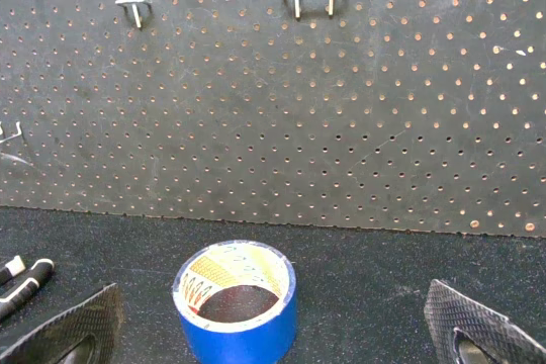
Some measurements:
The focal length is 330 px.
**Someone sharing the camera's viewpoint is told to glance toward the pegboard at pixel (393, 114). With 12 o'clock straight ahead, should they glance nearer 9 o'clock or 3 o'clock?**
3 o'clock.

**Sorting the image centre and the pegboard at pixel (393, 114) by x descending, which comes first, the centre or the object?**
The object.

